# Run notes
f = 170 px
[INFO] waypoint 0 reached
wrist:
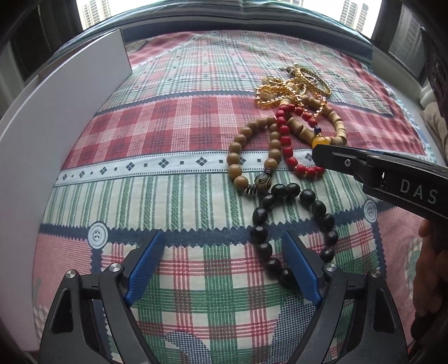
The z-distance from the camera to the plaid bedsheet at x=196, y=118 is 16.4cm.
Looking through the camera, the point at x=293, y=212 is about 12.1cm away.
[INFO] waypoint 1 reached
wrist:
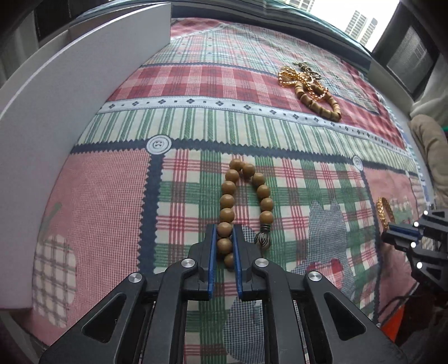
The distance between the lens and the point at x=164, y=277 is 6.2cm.
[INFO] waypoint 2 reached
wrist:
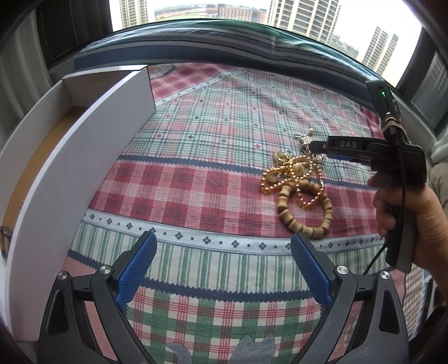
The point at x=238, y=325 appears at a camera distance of 14.1cm.
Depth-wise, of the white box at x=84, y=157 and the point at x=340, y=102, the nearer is the white box at x=84, y=157.
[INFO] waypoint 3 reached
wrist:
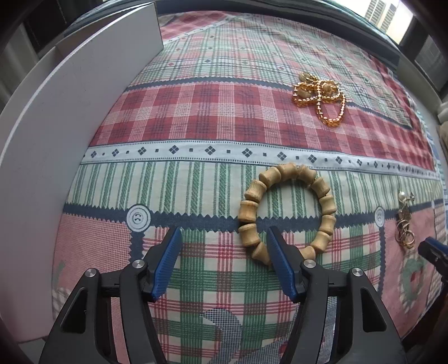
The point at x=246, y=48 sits 21.0cm from the camera.
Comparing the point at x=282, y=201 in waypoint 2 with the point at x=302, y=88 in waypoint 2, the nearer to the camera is the point at x=282, y=201 in waypoint 2.
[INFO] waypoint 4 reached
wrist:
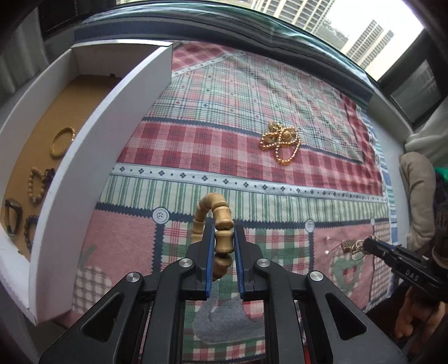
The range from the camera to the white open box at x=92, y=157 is 16.6cm.
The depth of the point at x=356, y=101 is 47.9cm.
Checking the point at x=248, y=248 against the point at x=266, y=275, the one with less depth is the point at x=266, y=275.
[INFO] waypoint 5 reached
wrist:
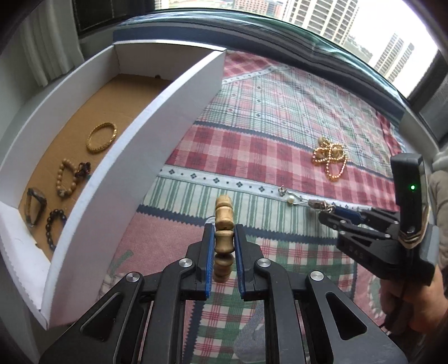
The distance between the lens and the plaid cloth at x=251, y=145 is 26.8cm.
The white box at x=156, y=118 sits 16.7cm from the camera.
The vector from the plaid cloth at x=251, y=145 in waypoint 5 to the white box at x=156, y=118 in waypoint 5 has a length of 15.5cm.
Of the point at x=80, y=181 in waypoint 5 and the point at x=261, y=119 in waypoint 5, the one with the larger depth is the point at x=261, y=119 in waypoint 5.
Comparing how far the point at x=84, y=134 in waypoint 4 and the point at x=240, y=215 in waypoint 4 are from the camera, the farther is the point at x=240, y=215 in waypoint 4.
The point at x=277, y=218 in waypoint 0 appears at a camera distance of 11.9cm.
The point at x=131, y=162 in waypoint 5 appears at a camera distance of 15.8cm.
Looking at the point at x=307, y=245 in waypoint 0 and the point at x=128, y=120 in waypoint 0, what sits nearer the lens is the point at x=307, y=245 in waypoint 0.
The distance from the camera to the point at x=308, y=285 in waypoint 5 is 5.8cm.
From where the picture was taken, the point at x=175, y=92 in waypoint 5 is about 17.6cm away.
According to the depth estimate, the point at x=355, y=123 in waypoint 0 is 17.2cm from the camera.
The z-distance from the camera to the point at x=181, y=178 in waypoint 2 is 22.1cm.
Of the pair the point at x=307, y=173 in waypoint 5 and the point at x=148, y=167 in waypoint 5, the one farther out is the point at x=307, y=173 in waypoint 5.
